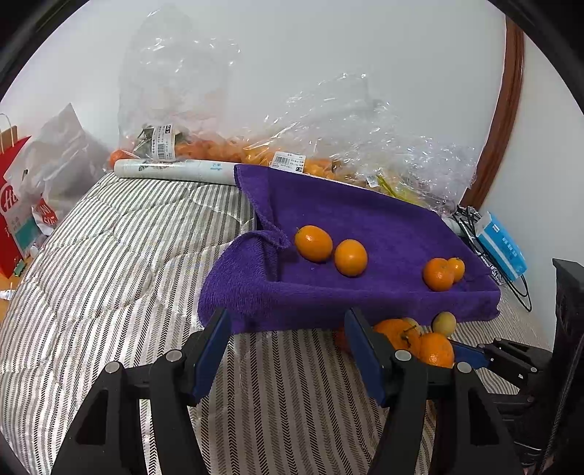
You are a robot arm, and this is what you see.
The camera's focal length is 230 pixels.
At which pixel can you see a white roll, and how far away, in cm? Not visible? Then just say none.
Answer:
(175, 171), 27.8 cm
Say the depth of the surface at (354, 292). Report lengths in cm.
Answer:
Around 15.3 cm
